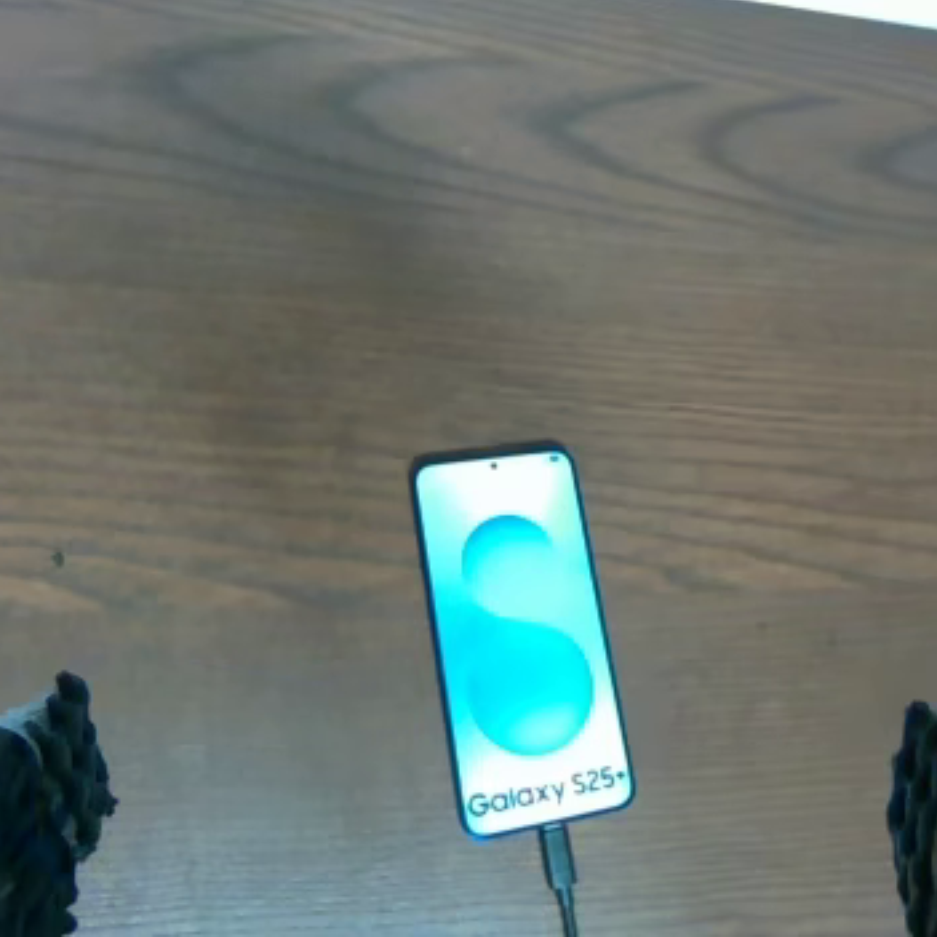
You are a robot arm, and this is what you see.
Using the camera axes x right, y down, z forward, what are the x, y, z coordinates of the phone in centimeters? (1.1, 10.5, 36.2)
